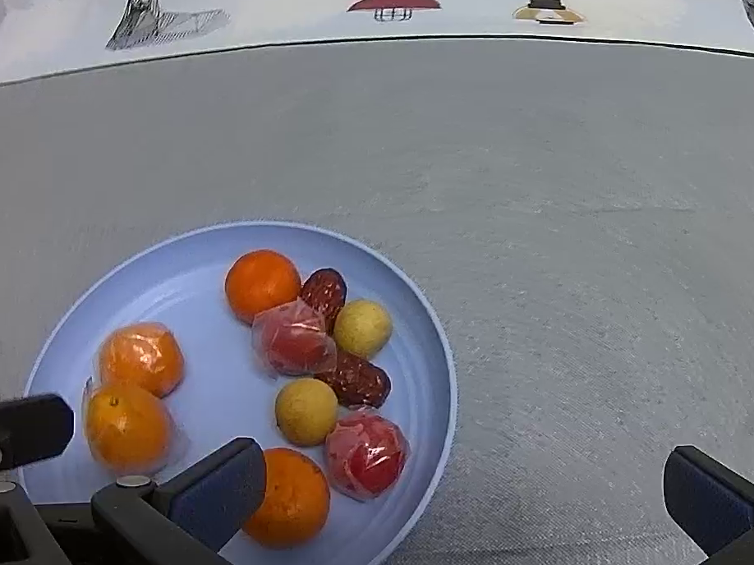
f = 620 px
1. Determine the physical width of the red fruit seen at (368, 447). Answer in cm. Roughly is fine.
3
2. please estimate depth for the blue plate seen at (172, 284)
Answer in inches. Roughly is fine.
11
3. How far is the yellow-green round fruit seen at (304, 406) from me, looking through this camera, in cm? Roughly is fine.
24
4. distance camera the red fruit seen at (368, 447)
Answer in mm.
225
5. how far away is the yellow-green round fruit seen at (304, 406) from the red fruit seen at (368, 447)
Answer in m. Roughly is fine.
0.03
